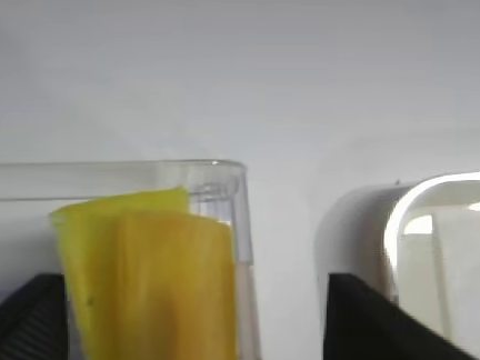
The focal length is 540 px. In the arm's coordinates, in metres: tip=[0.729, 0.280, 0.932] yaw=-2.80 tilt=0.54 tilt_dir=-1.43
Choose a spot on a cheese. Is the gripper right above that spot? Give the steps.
Cheese: at (157, 322)
Spot straight below the gripper: (181, 301)
Error right in the picture ≈ -0.007 m
Error up in the picture ≈ -0.006 m
Picture right, in the arm's axes = (cos(yaw), sin(yaw)) = (cos(-2.80), sin(-2.80)) = (-0.942, -0.335)
Picture up, in the arm's axes = (-sin(yaw), cos(yaw)) = (0.335, -0.942)
Move = error right * picture right + error up * picture up = -0.007 * (-0.942, -0.335) + (-0.006) * (0.335, -0.942) = (0.005, 0.008) m
Target = tip + move = (0.729, 0.280) + (0.005, 0.008) = (0.734, 0.288) m
Length of the move = sqrt(0.005^2 + 0.008^2) = 0.009 m
Lined up (within 0.02 m)? 0.009 < 0.02, so yes
